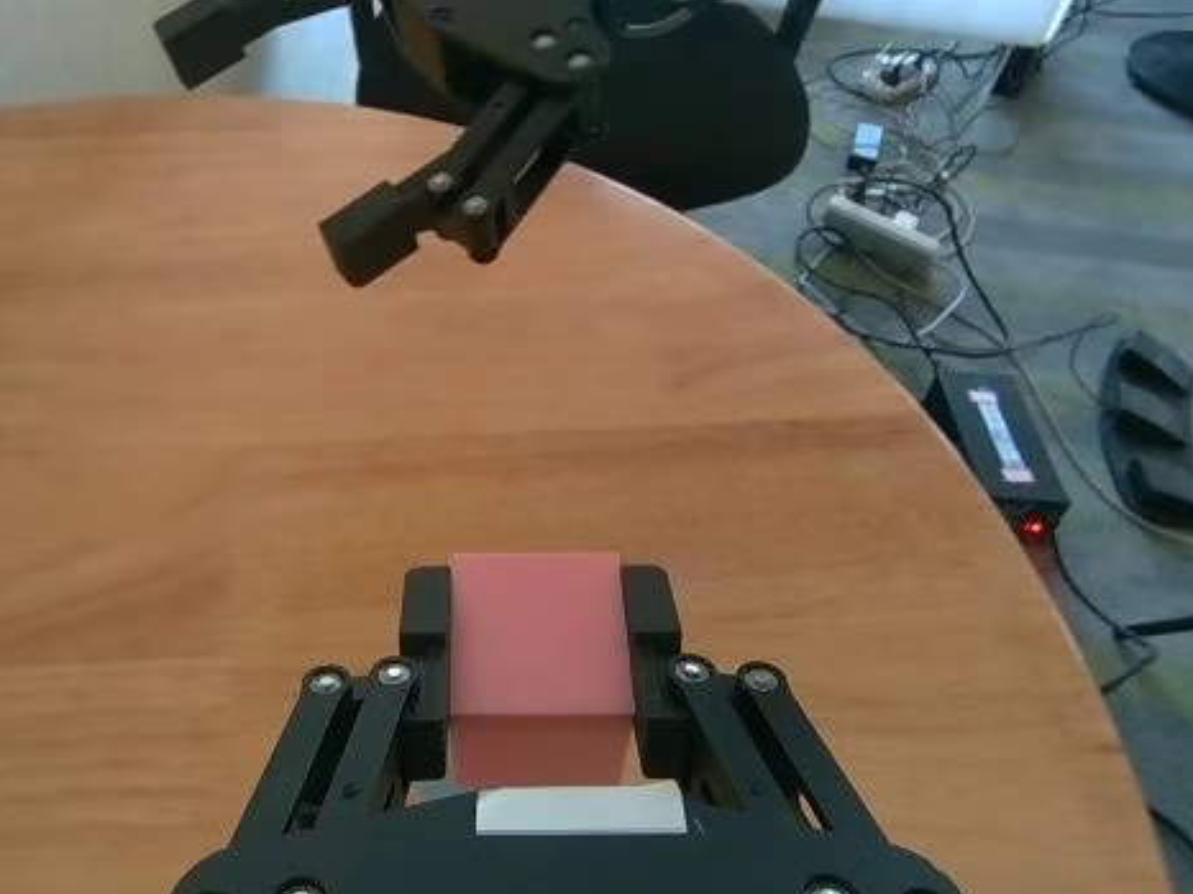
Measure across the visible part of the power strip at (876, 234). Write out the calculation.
Real span ≈ 18.6 cm
Endpoints: (825, 214), (939, 260)
Span in the image = √((939 − 825)² + (260 − 214)²) = 123 px
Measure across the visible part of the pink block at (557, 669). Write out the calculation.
Real span ≈ 2.7 cm
Endpoints: (451, 669), (628, 669)
Span in the image = 628 − 451 = 177 px
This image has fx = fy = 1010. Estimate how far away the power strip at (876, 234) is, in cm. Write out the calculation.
Distance = focal length × real span ÷ span in the image = 1010 × 18.6 ÷ 123 = 152.7 cm
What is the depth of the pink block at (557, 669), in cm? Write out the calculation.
Distance = focal length × real span ÷ span in the image = 1010 × 2.7 ÷ 177 = 15.4 cm
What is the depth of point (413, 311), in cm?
38.1
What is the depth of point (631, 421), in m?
0.342
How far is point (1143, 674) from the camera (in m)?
1.104
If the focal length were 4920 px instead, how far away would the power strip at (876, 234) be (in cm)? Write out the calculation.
Distance = focal length × real span ÷ span in the image = 4920 × 18.6 ÷ 123 = 744.0 cm
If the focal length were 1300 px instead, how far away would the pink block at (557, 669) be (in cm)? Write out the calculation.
Distance = focal length × real span ÷ span in the image = 1300 × 2.7 ÷ 177 = 19.8 cm
